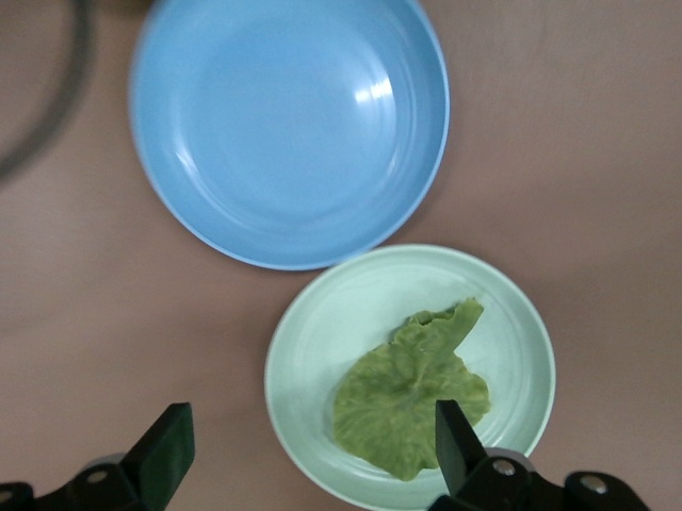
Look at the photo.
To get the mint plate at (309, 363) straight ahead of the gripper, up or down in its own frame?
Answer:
Down
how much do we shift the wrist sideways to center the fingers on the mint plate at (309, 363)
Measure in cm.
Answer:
Left 1.1 cm
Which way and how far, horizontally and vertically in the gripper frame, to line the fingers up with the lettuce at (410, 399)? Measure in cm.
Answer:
Right 5.5 cm / down 4.4 cm
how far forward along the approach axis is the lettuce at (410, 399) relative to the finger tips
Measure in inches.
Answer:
3.9 in
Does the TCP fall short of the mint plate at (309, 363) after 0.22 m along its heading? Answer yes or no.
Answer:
No
